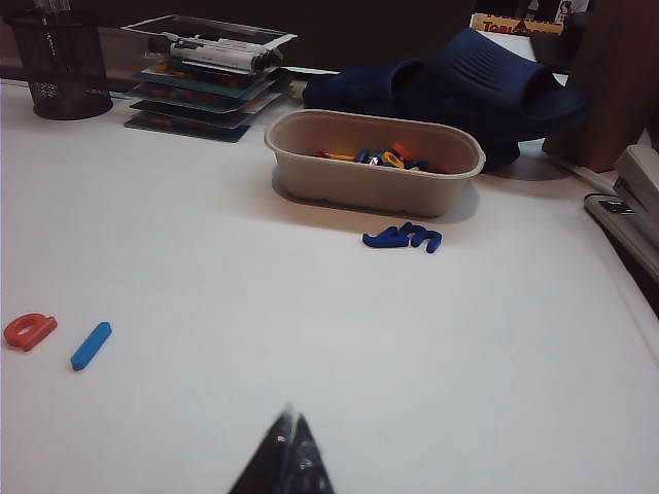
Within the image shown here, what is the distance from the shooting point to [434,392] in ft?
0.854

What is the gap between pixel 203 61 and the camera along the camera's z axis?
528 mm

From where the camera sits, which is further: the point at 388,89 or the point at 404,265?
the point at 388,89

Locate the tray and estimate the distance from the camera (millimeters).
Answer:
(375, 170), 373 millimeters

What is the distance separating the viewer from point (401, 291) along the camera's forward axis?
328 mm

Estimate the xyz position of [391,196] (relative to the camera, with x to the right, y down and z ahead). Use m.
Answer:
(0.048, -0.042, 0.394)

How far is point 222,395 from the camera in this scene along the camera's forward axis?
0.249m

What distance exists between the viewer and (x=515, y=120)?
44.3 cm

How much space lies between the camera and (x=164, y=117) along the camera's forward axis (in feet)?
1.724

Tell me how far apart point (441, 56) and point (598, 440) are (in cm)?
36.5

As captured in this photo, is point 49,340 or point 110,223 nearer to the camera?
point 49,340

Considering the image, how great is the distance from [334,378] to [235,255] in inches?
5.13

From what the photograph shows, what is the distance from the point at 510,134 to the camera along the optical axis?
45.2 cm

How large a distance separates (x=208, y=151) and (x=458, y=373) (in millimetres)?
340

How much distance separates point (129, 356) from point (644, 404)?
29.1 cm

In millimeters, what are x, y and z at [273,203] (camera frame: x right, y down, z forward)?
(-55, -37, 412)

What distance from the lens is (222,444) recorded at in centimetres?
22.7

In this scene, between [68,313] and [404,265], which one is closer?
[68,313]
